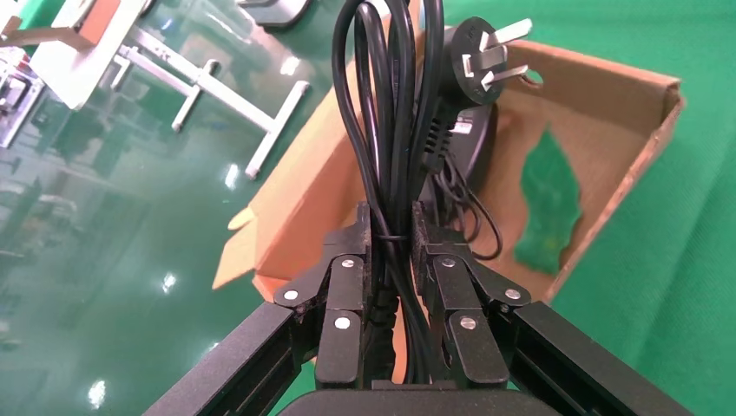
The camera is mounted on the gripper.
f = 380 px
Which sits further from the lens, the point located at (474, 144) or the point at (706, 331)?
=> The point located at (474, 144) sits farther back.
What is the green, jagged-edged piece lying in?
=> The cardboard box
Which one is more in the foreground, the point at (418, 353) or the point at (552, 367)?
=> The point at (552, 367), I think.
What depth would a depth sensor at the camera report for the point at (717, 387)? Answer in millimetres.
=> Maybe 184 mm.
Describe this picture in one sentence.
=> A black two-jawed gripper holds a bundled black cable with a plug above a brown box on a green surface, with a shiny green floor and a white metal frame in the background.
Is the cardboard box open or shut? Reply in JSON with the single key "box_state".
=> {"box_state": "open"}
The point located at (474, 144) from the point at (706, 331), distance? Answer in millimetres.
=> Roughly 174 mm in a straight line.
